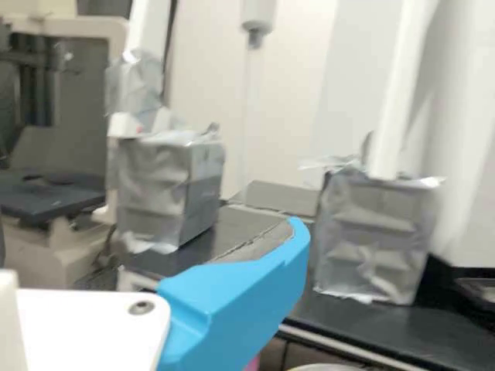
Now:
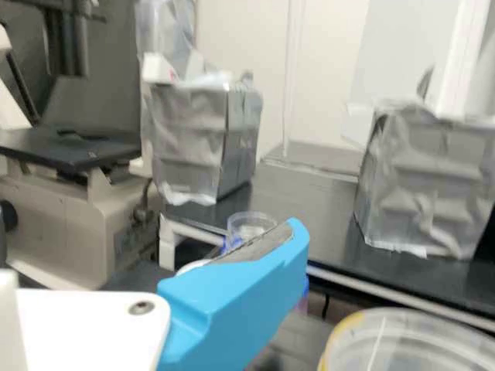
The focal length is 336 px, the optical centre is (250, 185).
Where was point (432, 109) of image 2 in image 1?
[369, 172]
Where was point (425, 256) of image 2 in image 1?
[369, 302]
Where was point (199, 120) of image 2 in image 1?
[162, 172]
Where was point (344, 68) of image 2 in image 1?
[309, 113]
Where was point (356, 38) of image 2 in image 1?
[319, 87]
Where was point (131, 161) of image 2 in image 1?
[94, 211]
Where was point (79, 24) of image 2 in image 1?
[51, 79]
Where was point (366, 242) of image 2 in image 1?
[315, 290]
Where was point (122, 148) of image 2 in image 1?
[87, 197]
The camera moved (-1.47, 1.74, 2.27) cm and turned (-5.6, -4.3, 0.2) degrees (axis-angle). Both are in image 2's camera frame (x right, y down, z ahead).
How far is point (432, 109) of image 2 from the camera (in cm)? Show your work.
In image 1: (369, 172)
Lens distortion: small
With the camera's turn undone = (369, 172) rotated by (5.6, 4.3, -0.2) degrees = (399, 137)
Parallax in x = 399 - 432 = -33 px
Pixels from centre = 399 - 250 = 149 px
Depth = (focal length * move right - pixels from centre * move ahead) / parallax = (336 * (-1.47) - 149 * 2.27) / (-33) = (-493.92 - 338.23) / (-33) = -832.15 / (-33) = 25.2 cm
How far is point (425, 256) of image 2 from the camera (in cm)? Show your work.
In image 1: (369, 302)
Lens distortion: small
With the camera's turn undone = (369, 302) rotated by (5.6, 4.3, -0.2) degrees = (395, 269)
Parallax in x = 395 - 425 = -30 px
Pixels from centre = 395 - 250 = 145 px
Depth = (focal length * move right - pixels from centre * move ahead) / parallax = (336 * (-1.47) - 145 * 2.27) / (-30) = (-493.92 - 329.15) / (-30) = -823.07 / (-30) = 27.4 cm
